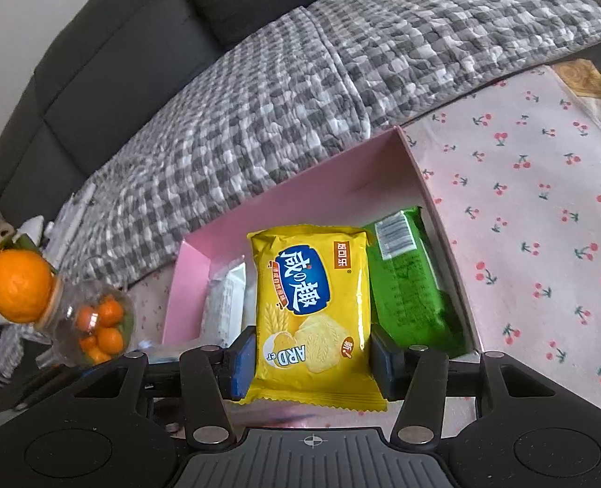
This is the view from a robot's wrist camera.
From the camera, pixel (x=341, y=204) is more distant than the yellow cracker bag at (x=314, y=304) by 0.182m.
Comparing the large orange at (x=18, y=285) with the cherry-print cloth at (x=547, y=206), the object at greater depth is the large orange.
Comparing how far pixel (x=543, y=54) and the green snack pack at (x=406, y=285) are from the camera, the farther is pixel (x=543, y=54).
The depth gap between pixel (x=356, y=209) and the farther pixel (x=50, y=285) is 0.057m.
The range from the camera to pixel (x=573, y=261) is 0.170m.
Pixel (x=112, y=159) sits 0.821m from the camera.
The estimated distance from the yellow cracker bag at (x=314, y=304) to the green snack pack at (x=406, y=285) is 0.077m.
